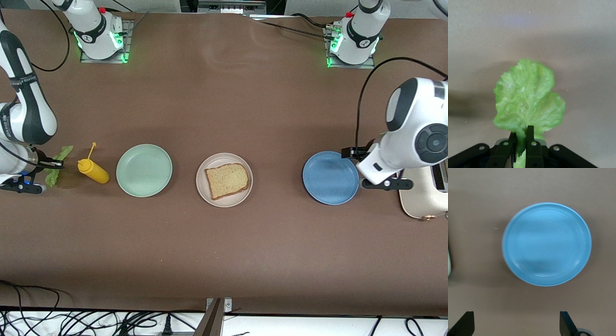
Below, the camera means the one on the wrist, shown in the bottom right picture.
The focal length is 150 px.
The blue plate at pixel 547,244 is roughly 20.1 centimetres across.
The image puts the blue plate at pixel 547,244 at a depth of 34.6 centimetres.
